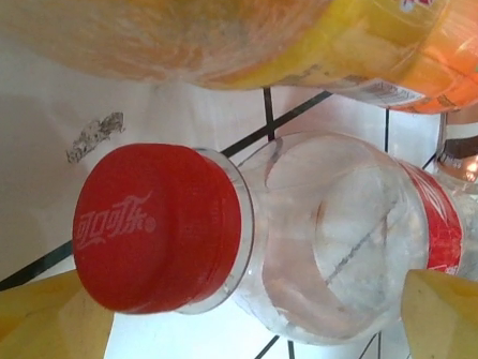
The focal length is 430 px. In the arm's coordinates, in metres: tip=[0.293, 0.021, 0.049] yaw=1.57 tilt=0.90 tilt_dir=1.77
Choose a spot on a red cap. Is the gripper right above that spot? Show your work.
Red cap: at (157, 228)
Spot straight below the gripper: (257, 288)
Error right in the picture ≈ -0.028 m
Error up in the picture ≈ 0.028 m
Picture right, in the arm's axes = (cos(yaw), sin(yaw)) = (cos(1.57), sin(1.57)) = (0.001, 1.000)
Picture up, in the arm's axes = (-sin(yaw), cos(yaw)) = (-1.000, 0.001)
Move = error right × picture right + error up × picture up = -0.028 × (0.001, 1.000) + 0.028 × (-1.000, 0.001) = (-0.028, -0.028) m
Target = tip + move = (0.293, 0.021) + (-0.028, -0.028) = (0.265, -0.007) m
Distance to move = √((-0.028)² + (-0.028)²) = 0.040 m
Lined up (within 0.02 m)? 0.040 ≥ 0.02, so no
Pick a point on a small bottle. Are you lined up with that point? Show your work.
Small bottle: at (309, 233)
Spot straight below the gripper: (257, 288)
Error right in the picture ≈ 0.013 m
Error up in the picture ≈ 0.010 m
Picture right, in the arm's axes = (cos(yaw), sin(yaw)) = (cos(1.57), sin(1.57)) = (0.001, 1.000)
Picture up, in the arm's axes = (-sin(yaw), cos(yaw)) = (-1.000, 0.001)
Move = error right × picture right + error up × picture up = 0.013 × (0.001, 1.000) + 0.010 × (-1.000, 0.001) = (-0.010, 0.013) m
Target = tip + move = (0.293, 0.021) + (-0.010, 0.013) = (0.283, 0.034) m
Distance to move = √((-0.010)² + 0.013²) = 0.016 m
Lined up (within 0.02 m)? 0.016 < 0.02, so yes
